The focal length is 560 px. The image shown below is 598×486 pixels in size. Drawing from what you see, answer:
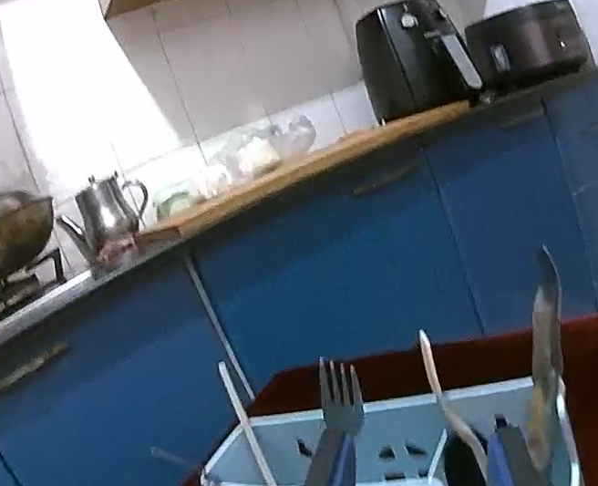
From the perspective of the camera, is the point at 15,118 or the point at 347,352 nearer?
the point at 347,352

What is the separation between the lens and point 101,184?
1.117m

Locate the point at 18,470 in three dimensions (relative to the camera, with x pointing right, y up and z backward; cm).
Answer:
(-40.7, -29.5, -66.4)

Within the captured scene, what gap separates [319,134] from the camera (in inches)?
57.16

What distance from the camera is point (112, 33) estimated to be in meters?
1.218

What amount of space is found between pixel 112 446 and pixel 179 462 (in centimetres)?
10.2

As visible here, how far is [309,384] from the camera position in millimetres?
602

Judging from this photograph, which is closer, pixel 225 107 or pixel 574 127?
pixel 574 127

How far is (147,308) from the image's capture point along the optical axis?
0.762m

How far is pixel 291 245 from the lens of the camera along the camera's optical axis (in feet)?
2.834

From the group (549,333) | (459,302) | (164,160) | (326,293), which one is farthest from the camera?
(164,160)

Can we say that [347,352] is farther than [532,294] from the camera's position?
No

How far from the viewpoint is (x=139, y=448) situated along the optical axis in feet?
2.450

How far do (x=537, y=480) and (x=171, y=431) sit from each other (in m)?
0.754

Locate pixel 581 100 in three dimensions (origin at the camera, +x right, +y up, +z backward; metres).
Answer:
(0.665, 0.364, -1.205)

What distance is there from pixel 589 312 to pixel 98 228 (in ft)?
3.739

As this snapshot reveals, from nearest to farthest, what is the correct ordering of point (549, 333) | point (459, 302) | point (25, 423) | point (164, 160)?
point (549, 333)
point (25, 423)
point (459, 302)
point (164, 160)

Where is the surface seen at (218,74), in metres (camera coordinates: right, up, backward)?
(-0.210, 0.414, -1.334)

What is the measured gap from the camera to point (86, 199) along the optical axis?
3.649 feet

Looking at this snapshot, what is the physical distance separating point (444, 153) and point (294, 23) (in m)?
0.661

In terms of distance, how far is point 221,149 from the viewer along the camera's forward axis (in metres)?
1.338

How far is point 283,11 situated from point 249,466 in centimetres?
132.2

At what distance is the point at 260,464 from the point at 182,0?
1.252 metres
